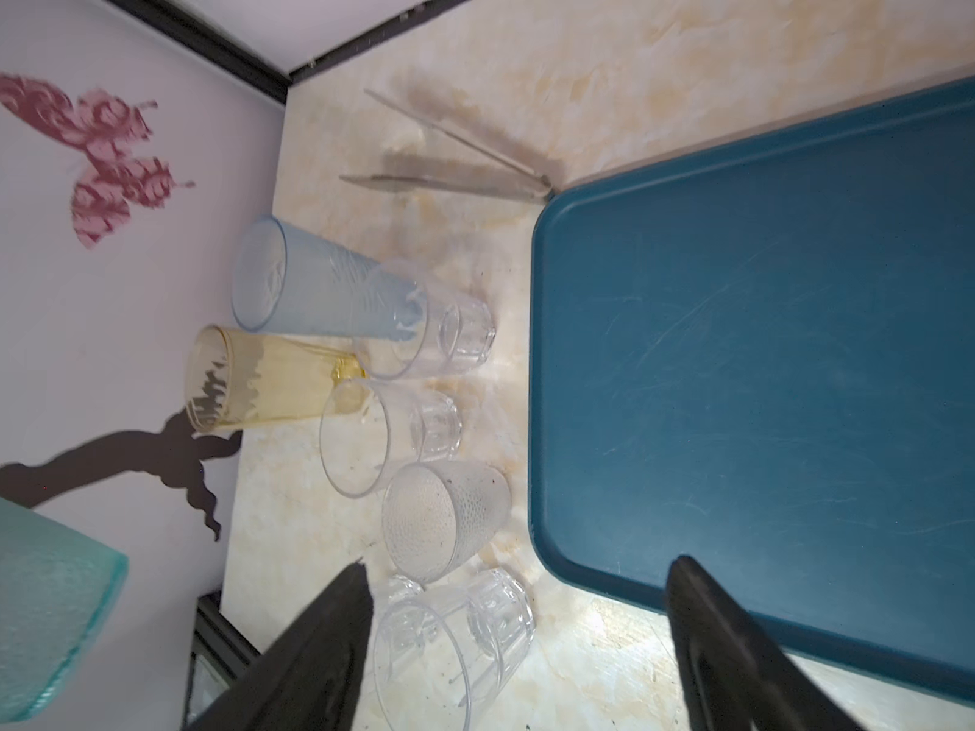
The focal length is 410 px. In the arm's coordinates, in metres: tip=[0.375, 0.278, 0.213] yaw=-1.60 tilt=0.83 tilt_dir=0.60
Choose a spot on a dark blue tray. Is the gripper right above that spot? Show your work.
Dark blue tray: at (824, 306)
Where the gripper would land: (690, 489)
Error right in the picture ~ 0.077 m
Error up in the picture ~ 0.098 m
Picture right, in the arm's axes = (cos(yaw), sin(yaw)) = (cos(-1.60), sin(-1.60)) = (-0.029, -1.000)
Picture up, in the arm's axes = (-sin(yaw), cos(yaw)) = (1.000, -0.029)
Move = error right * picture right + error up * picture up = 0.077 * (-0.029, -1.000) + 0.098 * (1.000, -0.029) = (0.096, -0.080) m
Target = tip + move = (0.375, 0.278) + (0.096, -0.080) = (0.471, 0.198) m
Distance to move = sqrt(0.096**2 + (-0.080)**2) = 0.125 m
Lined up (within 0.02 m)? 0.125 >= 0.02, so no
